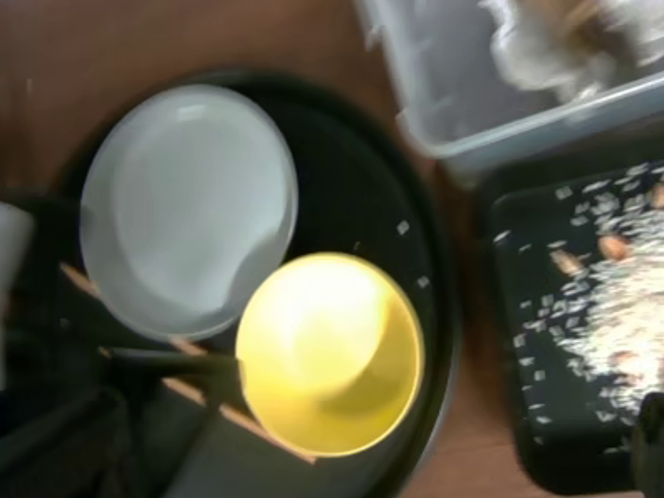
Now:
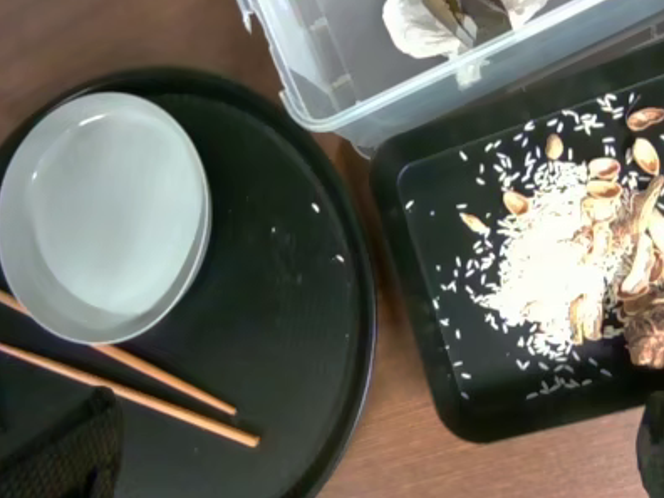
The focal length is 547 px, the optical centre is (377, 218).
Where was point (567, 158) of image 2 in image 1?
out of view
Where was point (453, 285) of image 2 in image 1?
[537, 325]
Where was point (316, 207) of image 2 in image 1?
[403, 226]
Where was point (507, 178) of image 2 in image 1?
[605, 222]
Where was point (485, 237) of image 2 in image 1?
[576, 279]
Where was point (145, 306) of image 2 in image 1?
[218, 304]
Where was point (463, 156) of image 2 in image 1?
[560, 194]
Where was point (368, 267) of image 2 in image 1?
[453, 295]
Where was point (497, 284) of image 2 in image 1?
[584, 329]
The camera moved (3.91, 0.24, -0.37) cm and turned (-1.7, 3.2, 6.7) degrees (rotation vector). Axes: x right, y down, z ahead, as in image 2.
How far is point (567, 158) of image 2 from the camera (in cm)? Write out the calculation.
In image 1: out of view, so can't triangulate
Depth ≈ 34.2 cm
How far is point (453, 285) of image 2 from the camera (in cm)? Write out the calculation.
In image 1: (537, 325)
Lens distortion: small
With the camera's turn undone = (537, 325) rotated by (1.7, -3.2, -6.7) degrees = (514, 290)
Parallax in x = 514 - 453 = 61 px
Pixels from centre = 514 - 377 = 137 px
Depth = (focal length · move right - pixels from centre · move ahead) / parallax = (547 · 3.91 - 137 · (-0.37)) / 61 = (2138.77 - (-50.69)) / 61 = 2189.46 / 61 = 35.9 cm
